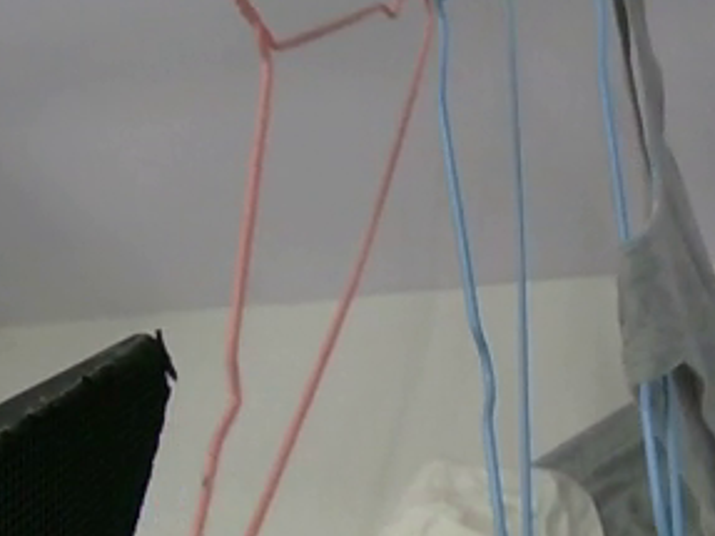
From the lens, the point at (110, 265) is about 999 mm away.
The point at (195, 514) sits 790 mm from the camera.
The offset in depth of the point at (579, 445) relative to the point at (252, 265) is -232 mm.
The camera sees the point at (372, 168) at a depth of 847 mm.
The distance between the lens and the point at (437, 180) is 842 mm.
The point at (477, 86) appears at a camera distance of 771 mm.
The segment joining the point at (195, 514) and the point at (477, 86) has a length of 402 mm.
